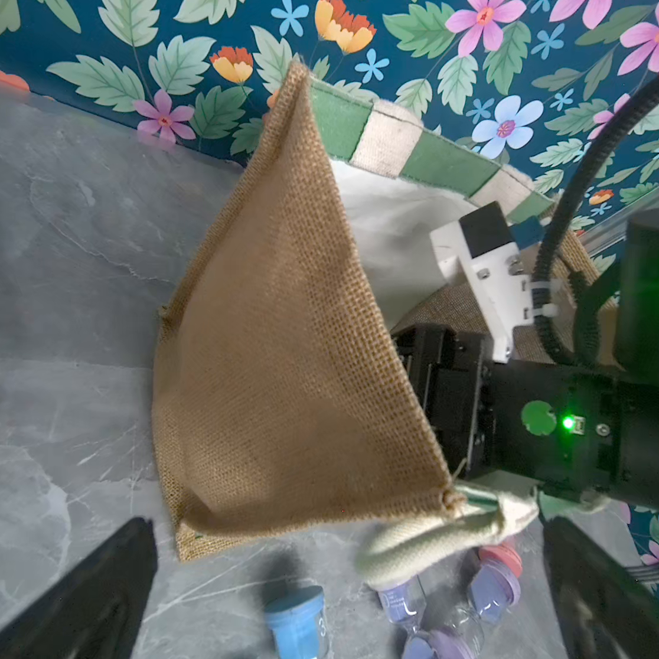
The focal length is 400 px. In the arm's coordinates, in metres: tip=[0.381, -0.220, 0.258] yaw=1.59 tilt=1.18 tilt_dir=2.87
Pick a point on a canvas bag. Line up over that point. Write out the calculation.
Canvas bag: pixel (293, 436)
Spot straight below the gripper: (147, 585)
Gap right in the image ~ 0.010 m
Gap up in the image ~ 0.042 m
Image right, in the arm's axes = (cos(yaw), sin(yaw)) = (cos(1.59), sin(1.59)) = (-0.019, 1.000)
Image up, in the arm's axes = (-sin(yaw), cos(yaw)) = (-1.000, -0.019)
Move = gap right * image right + gap up * image up = 0.010 * (-0.019, 1.000) + 0.042 * (-1.000, -0.019) = (-0.042, 0.009) m
Target = tip + move = (0.381, -0.220) + (-0.042, 0.009) = (0.339, -0.211) m
Distance to move = sqrt((-0.042)**2 + 0.009**2) = 0.043 m
Lined up to begin with (within 0.02 m)? 0.043 >= 0.02, so no
